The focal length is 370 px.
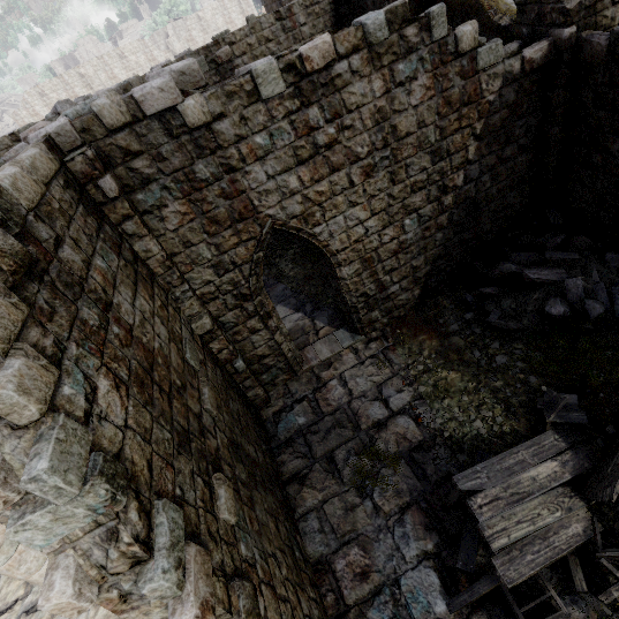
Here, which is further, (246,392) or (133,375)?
(246,392)

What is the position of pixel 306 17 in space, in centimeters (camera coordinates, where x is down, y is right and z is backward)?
(-1074, -8, -1325)

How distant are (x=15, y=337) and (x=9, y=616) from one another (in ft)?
30.2

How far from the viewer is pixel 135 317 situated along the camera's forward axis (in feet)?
16.8

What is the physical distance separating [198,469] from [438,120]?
7.27 meters

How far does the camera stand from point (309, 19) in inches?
524

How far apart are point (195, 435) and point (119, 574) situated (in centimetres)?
202

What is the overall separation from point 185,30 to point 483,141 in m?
57.8

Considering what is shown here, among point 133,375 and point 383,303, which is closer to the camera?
point 133,375

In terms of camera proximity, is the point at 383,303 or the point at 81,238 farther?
the point at 383,303

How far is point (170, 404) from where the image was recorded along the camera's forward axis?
192 inches

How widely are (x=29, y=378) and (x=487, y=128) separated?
28.1 ft

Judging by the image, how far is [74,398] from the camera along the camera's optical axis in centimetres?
332

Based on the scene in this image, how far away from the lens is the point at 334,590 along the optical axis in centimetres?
635

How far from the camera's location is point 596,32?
20.5 ft

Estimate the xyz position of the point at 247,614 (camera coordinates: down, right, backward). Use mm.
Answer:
(3066, -605, -3868)

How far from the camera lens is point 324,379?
30.7 feet

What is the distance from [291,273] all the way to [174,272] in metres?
6.81

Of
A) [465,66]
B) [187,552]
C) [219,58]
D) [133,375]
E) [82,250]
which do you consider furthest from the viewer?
[219,58]

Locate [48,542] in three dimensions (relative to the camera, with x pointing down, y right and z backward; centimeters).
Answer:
(181, -201, -309)

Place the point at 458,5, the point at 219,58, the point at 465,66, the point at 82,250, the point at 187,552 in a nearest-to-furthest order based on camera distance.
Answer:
1. the point at 187,552
2. the point at 82,250
3. the point at 465,66
4. the point at 458,5
5. the point at 219,58

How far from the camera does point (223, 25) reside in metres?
42.6

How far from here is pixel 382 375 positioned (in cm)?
886
